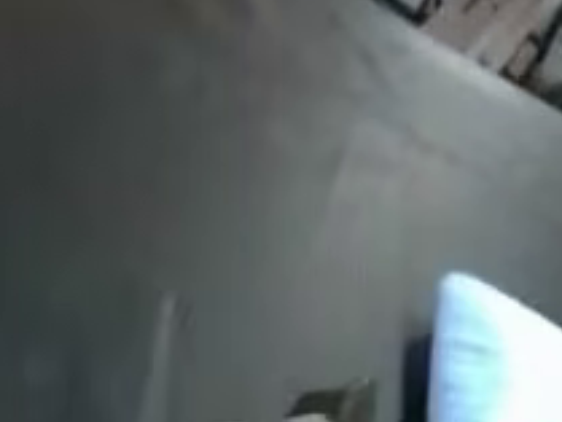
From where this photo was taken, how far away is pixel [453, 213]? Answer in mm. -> 367 millimetres
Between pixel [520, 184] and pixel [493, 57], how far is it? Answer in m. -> 2.135 metres
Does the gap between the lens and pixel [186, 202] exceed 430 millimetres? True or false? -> false
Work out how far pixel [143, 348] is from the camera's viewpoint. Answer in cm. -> 23.1 centimetres
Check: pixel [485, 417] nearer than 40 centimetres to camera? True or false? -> true
